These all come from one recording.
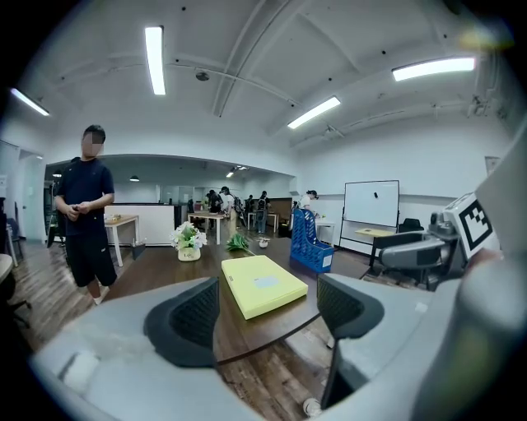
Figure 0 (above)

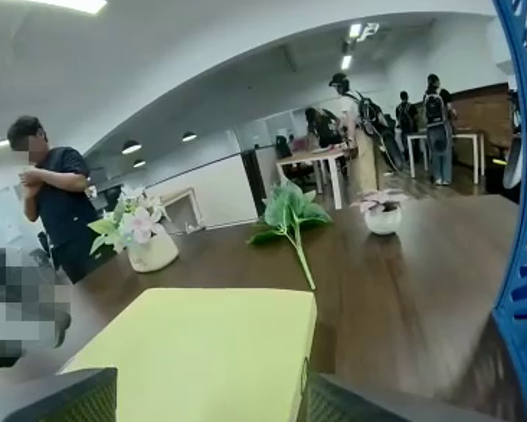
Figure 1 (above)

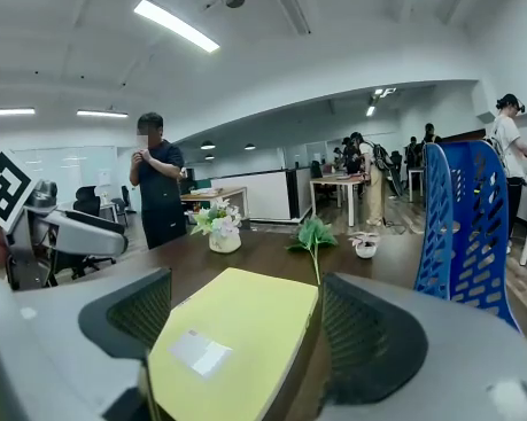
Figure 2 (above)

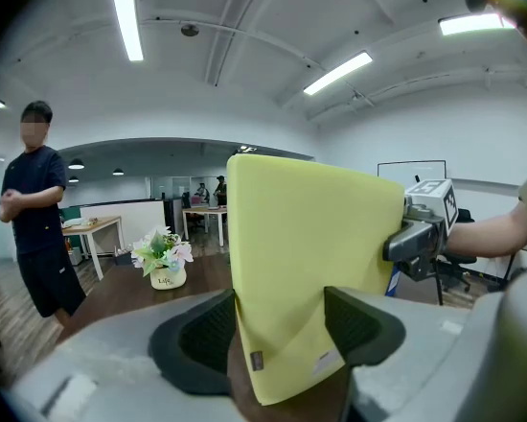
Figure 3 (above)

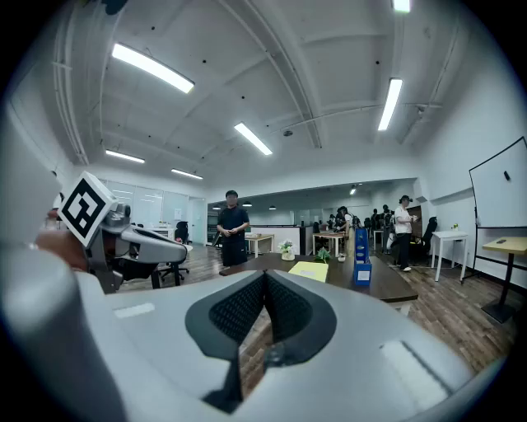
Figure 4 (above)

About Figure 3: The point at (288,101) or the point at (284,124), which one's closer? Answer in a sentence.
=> Depth-wise, of the point at (284,124) and the point at (288,101), the nearer is the point at (288,101).
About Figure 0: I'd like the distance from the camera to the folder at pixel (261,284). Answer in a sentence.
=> The range from the camera to the folder at pixel (261,284) is 0.4m.
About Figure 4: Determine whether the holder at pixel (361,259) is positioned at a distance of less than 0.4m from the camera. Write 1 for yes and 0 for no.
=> 0
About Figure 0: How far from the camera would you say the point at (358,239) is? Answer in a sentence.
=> The range from the camera to the point at (358,239) is 2.5m.
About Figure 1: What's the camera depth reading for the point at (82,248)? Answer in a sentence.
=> The point at (82,248) appears at a camera distance of 0.9m.
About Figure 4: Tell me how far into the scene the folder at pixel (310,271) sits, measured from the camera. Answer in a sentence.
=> The depth of the folder at pixel (310,271) is 0.7m.
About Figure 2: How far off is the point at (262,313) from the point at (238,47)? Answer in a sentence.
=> distance from the point at (238,47) to the point at (262,313) is roughly 3.9m
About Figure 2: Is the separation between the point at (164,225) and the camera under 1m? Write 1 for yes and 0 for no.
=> 0
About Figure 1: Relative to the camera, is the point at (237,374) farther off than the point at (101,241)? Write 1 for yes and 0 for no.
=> 0
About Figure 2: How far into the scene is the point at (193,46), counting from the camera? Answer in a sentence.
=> In camera coordinates, the point at (193,46) has a depth of 2.2m.
